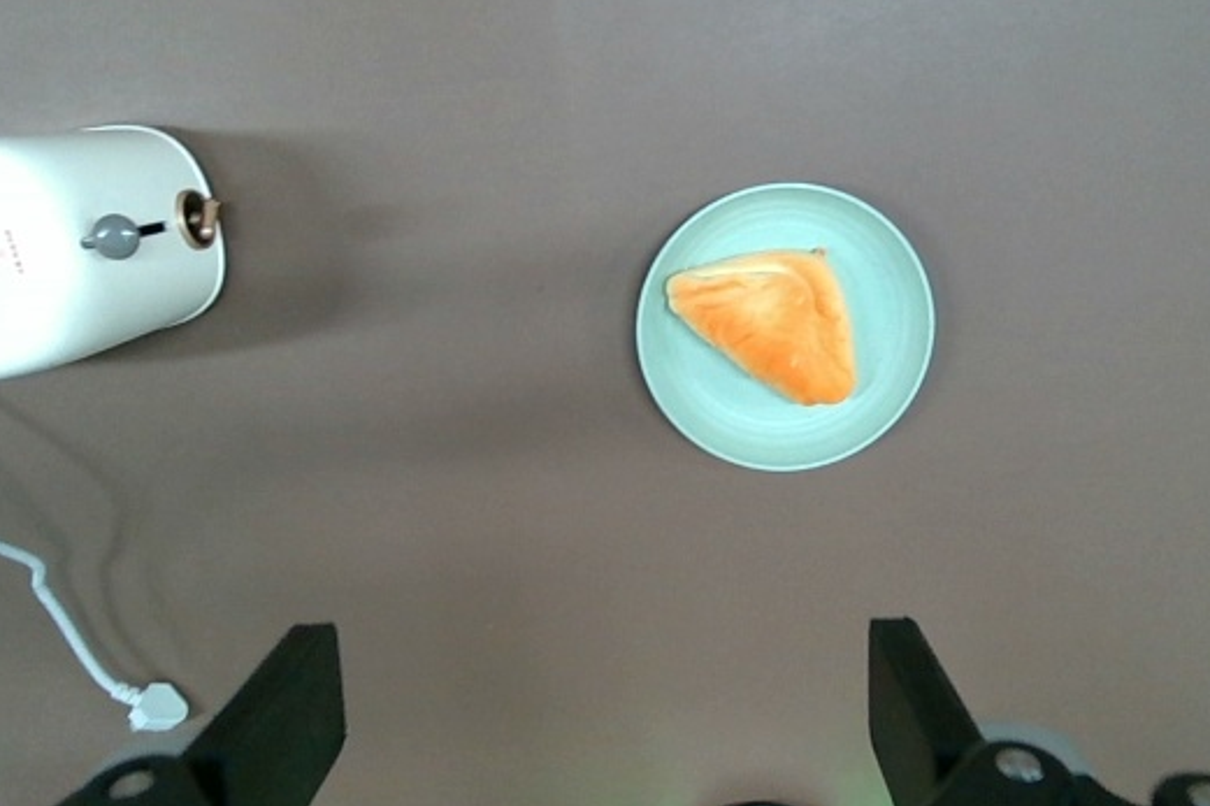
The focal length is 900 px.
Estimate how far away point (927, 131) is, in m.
0.594
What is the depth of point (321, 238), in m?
0.617
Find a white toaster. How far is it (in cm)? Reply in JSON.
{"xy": [56, 247], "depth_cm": 46.1}
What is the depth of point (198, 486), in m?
0.658
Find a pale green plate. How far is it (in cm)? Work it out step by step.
Location: (892, 375)
Edges: (635, 328), (934, 328)
Apparent size = 934 - 635 = 299 px
Actual size: about 20.2 cm
Depth = focal length * actual size / apparent size = 900 * 20.2 / 299 = 60.8 cm
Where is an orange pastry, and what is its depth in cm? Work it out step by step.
Location: (772, 321)
Edges: (705, 339), (850, 321)
Apparent size = sqrt((850 - 705)^2 + (339 - 321)^2) = 146 px
Actual size: about 9.8 cm
Depth = focal length * actual size / apparent size = 900 * 9.8 / 146 = 60.4 cm
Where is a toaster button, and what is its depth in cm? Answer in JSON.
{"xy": [114, 235], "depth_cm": 47.6}
